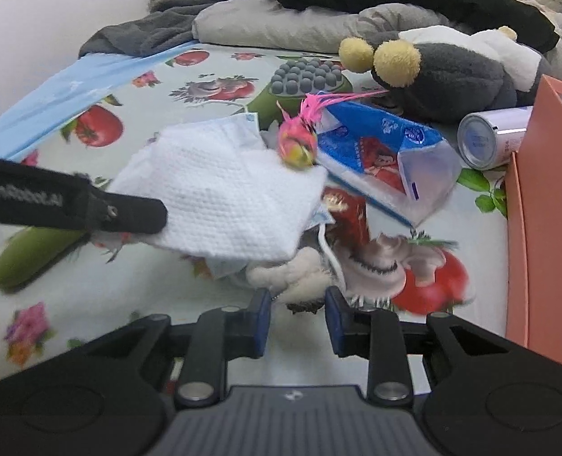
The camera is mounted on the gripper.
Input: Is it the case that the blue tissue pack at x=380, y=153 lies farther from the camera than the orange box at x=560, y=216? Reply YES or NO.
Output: YES
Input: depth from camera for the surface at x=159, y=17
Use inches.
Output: 28.7 in
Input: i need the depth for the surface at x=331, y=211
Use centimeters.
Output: 22.3 cm
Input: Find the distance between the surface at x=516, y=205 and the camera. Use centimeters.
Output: 22.6 cm
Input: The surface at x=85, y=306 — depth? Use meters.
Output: 0.214 m
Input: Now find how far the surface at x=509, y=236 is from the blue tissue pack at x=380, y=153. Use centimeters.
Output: 13.6 cm
